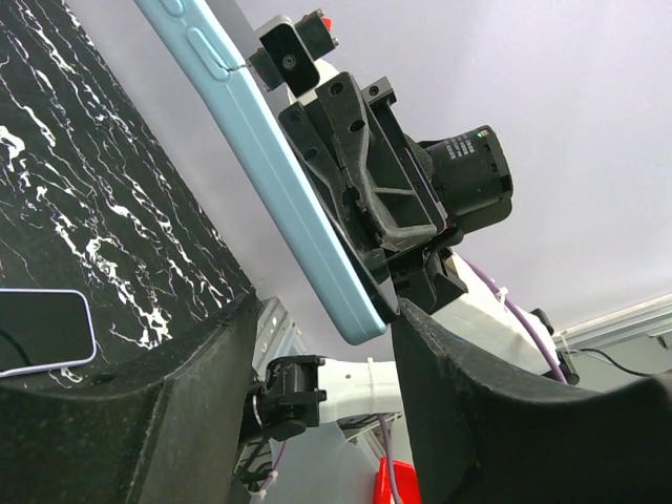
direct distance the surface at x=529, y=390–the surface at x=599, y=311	31 inches.
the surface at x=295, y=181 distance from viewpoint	4 inches.
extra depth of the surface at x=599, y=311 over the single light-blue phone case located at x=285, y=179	25 inches.
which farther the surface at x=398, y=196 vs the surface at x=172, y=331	The surface at x=172, y=331.
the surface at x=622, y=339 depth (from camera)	27 inches.
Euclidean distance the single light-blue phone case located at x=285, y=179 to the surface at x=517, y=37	23 inches.
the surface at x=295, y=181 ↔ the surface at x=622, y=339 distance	31 inches.
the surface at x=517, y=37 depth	22 inches.
